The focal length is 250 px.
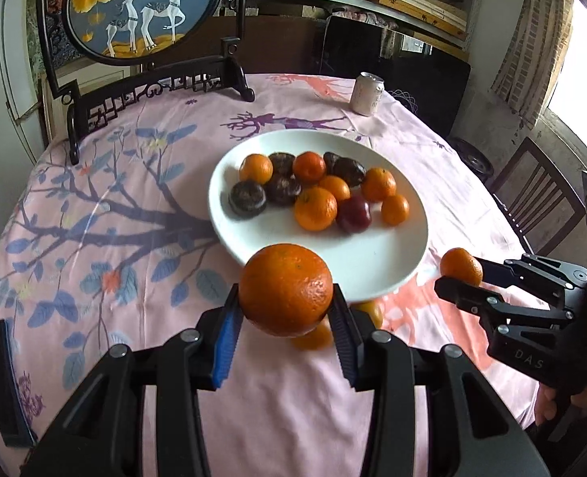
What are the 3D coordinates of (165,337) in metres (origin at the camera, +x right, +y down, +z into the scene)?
(-0.109, 0.087, 0.181)

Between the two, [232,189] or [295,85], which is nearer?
[232,189]

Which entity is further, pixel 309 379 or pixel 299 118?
pixel 299 118

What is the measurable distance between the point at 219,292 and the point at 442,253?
10.54 inches

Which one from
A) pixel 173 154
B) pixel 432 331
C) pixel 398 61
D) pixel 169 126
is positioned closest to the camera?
pixel 432 331

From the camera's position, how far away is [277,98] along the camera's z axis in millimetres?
467

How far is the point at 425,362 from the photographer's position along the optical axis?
6.7 cm

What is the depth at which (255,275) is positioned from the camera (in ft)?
0.33

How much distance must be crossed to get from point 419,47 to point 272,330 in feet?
4.76

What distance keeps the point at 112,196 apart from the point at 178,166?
10.3 cm

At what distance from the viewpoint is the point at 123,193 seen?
0.27 metres

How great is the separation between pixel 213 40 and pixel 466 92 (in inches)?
59.08

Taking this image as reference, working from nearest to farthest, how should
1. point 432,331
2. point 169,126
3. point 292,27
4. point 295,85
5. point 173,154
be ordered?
point 432,331 < point 173,154 < point 169,126 < point 295,85 < point 292,27

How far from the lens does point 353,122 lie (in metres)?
0.44

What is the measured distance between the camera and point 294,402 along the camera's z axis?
169 millimetres

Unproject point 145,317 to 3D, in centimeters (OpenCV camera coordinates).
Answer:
(-13.2, 7.3, 18.7)

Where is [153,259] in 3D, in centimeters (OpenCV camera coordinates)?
(-14.1, 2.3, 22.2)

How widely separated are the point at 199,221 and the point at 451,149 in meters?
0.52

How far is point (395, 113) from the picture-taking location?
1.670 ft

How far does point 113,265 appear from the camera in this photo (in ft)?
0.68

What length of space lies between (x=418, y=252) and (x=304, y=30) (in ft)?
3.69

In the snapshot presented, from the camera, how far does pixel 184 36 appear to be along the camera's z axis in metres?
0.32
